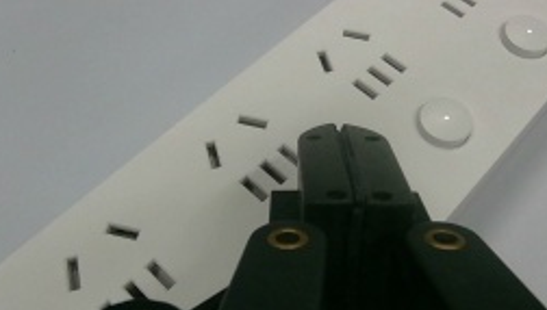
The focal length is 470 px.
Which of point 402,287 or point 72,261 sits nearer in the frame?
point 402,287

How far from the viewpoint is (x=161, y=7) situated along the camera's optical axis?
193mm

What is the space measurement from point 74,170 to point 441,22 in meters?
0.12

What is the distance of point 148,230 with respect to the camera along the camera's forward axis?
112 millimetres

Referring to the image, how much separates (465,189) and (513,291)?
0.186 ft

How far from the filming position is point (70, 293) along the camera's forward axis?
105mm

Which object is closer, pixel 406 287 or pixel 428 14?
pixel 406 287

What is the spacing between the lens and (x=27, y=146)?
6.38 inches

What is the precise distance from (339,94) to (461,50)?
1.59 inches

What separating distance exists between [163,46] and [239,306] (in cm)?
13.9

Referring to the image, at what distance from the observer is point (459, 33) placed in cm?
14.2

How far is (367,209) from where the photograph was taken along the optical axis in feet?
0.26

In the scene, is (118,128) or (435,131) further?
(118,128)

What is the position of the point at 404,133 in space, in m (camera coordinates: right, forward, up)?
(0.035, 0.124, 0.006)

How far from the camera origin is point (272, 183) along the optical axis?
0.387ft

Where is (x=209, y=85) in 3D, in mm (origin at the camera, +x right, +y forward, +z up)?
(-22, 172, 24)

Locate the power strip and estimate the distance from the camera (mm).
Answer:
(454,70), 135 mm

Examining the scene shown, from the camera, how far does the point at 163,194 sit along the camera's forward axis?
0.384 feet
